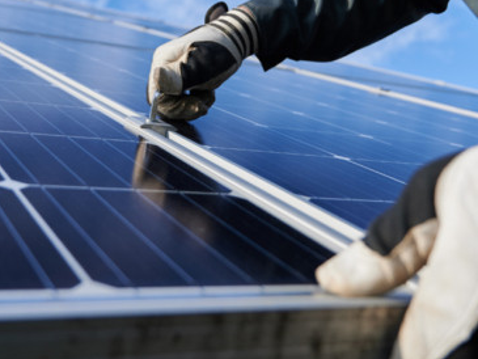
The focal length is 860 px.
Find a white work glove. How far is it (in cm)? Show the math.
Position in the image: (201, 62)
Endpoints: (157, 113), (249, 9)
Apparent span = √((249 - 157)² + (113 - 9)²) = 139 px
True span ≈ 17.2 cm
Distance from the camera = focal length · true span / apparent span = 860 · 17.2 / 139 = 106.4 cm
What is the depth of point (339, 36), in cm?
112.4
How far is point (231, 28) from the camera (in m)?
1.08
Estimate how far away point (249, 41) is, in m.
1.08
